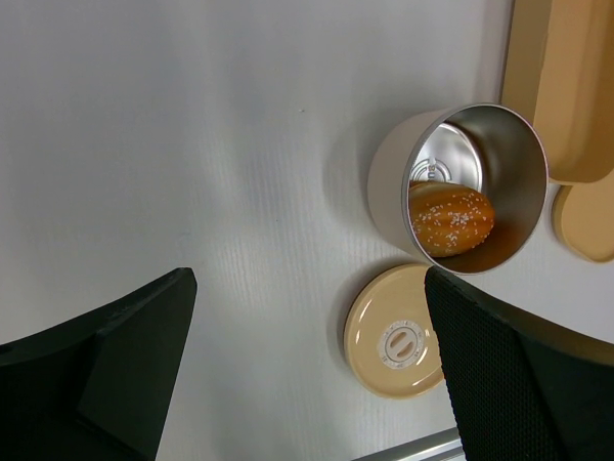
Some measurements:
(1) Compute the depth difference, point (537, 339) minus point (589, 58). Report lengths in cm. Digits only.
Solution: -26
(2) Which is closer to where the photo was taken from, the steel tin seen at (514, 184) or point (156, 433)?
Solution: point (156, 433)
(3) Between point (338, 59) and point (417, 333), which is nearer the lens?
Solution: point (338, 59)
